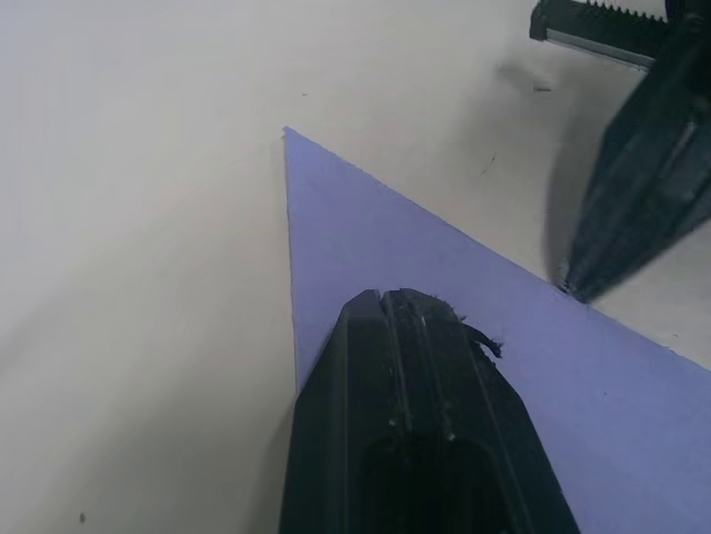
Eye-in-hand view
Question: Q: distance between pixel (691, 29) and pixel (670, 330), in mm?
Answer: 66mm

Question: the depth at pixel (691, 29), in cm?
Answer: 9.2cm

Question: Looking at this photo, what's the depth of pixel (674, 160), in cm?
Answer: 8.8cm

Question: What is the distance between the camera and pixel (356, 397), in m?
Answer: 0.062m

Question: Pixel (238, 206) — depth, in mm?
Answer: 115mm

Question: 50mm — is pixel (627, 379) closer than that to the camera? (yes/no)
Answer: no

